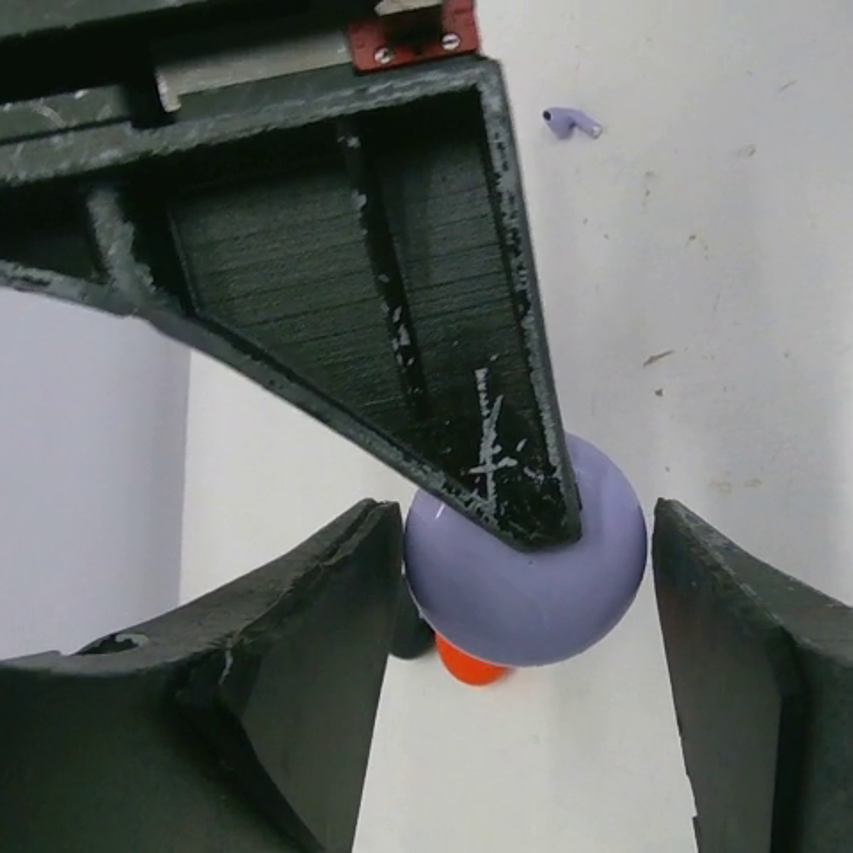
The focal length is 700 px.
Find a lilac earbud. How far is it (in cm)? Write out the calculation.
Location: (564, 119)
Opposite edges: (546, 122), (596, 122)
Span in pixels = 596 − 546 = 50 px
Actual span ≈ 2.6 cm
Distance = focal length × actual span / span in pixels = 700 × 2.6 / 50 = 36.4 cm
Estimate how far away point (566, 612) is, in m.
0.13
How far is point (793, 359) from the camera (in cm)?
28.6
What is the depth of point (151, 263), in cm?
10.4
